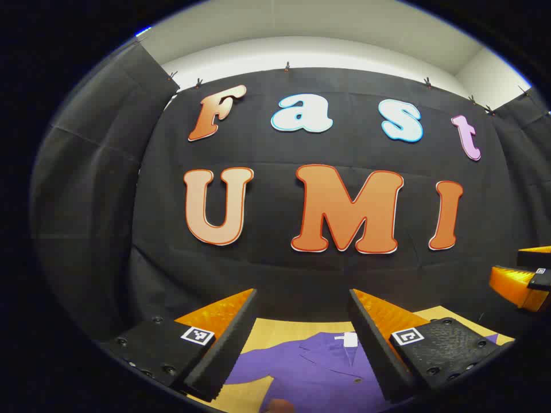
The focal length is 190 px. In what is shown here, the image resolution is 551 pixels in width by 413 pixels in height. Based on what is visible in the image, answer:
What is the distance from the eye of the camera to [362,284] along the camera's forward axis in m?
0.605

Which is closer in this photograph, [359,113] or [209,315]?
[209,315]

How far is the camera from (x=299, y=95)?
27.19 inches

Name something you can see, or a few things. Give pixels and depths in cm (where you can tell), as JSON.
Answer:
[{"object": "purple collared shirt", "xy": [317, 370]}, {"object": "light wooden table", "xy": [285, 330], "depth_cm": 59.1}]

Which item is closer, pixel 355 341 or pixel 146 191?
pixel 355 341

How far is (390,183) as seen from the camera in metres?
0.556

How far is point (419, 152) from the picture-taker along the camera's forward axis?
1.826 feet

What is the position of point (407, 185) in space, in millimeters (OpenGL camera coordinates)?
(491, 95, -555)

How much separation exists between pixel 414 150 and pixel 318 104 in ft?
1.542

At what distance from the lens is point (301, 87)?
2.275 ft

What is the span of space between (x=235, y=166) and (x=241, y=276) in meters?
0.495

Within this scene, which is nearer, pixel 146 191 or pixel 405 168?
pixel 405 168

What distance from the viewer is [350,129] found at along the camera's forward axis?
0.619m

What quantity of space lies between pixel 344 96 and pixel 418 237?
30.03 inches

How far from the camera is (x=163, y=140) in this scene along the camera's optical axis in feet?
2.562

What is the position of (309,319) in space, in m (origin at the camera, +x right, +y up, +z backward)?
(0.129, -0.556, -0.647)

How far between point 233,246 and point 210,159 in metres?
0.415

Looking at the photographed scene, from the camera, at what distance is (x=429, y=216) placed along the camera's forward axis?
0.533 metres
